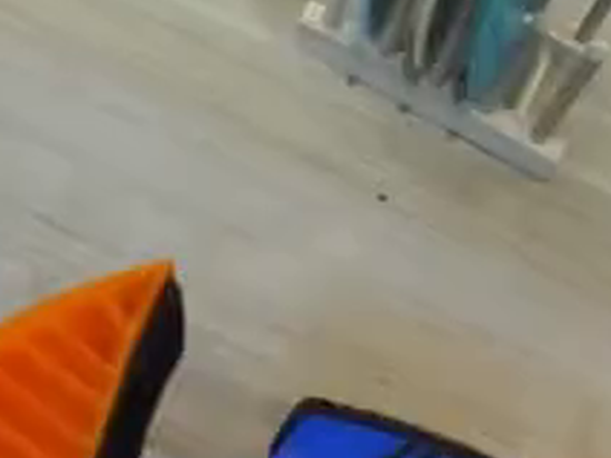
| true distance point <410, 390> to point <566, 349> | 70 millimetres. |
| point <566, 349> camera distance | 415 millimetres. |
| range to point <511, 194> | 446 millimetres. |
| point <283, 87> distance from point <511, 194> | 107 millimetres. |
| straight-line distance point <257, 361> to point <309, 191> | 76 millimetres. |
| viewer distance to point <283, 87> | 445 millimetres. |
| depth of point <410, 390> | 392 millimetres. |
